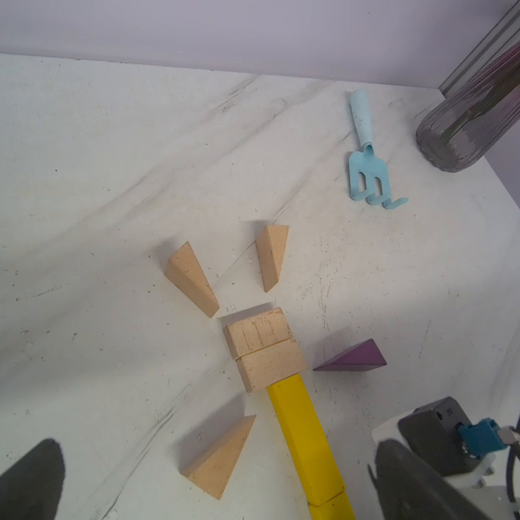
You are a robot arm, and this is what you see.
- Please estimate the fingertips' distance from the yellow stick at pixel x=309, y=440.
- about 8.0 inches
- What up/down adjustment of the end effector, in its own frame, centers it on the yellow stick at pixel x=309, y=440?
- down: 5.8 inches
